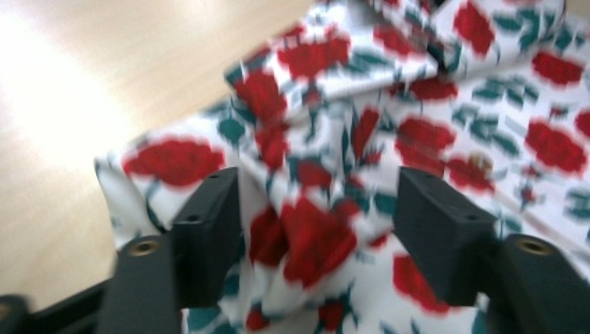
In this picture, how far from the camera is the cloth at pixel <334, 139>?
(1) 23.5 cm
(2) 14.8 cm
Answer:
(2)
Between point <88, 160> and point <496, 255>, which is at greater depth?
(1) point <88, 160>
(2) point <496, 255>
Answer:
(1)
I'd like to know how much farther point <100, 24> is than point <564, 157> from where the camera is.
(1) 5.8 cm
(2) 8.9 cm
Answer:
(2)
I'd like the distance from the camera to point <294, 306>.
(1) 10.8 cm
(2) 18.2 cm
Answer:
(1)
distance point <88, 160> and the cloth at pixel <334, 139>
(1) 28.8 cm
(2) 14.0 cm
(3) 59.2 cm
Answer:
(2)
